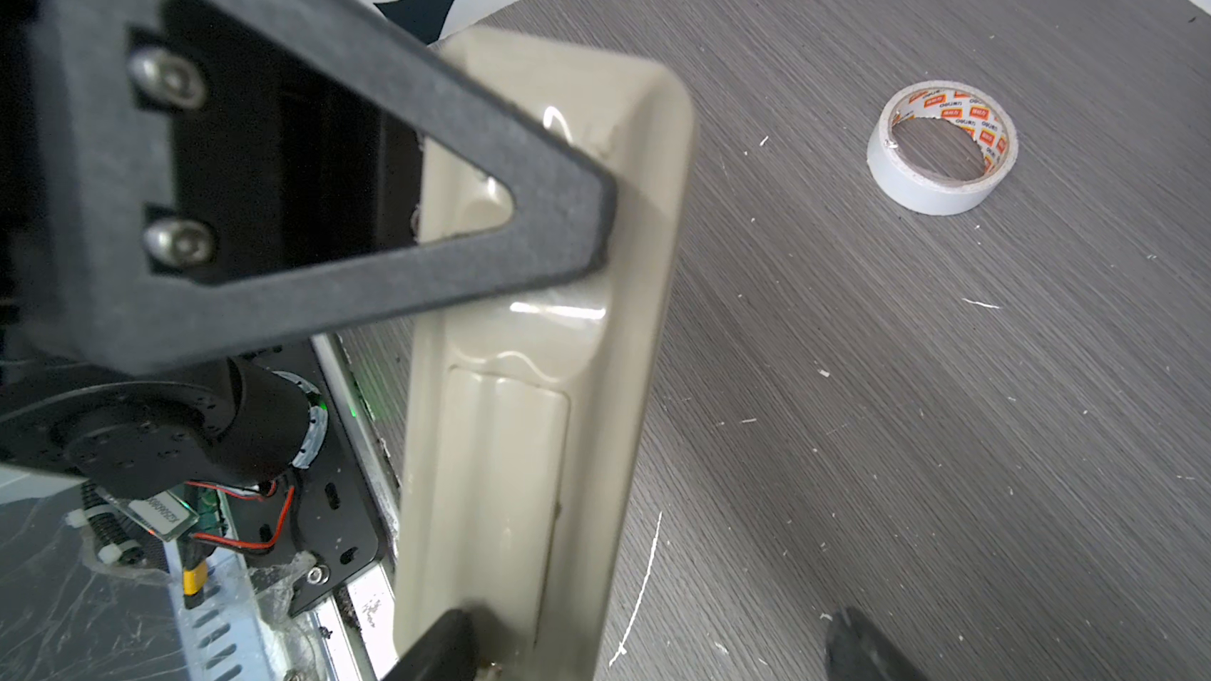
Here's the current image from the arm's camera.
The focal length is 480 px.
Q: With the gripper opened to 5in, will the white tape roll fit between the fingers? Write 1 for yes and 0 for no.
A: 1
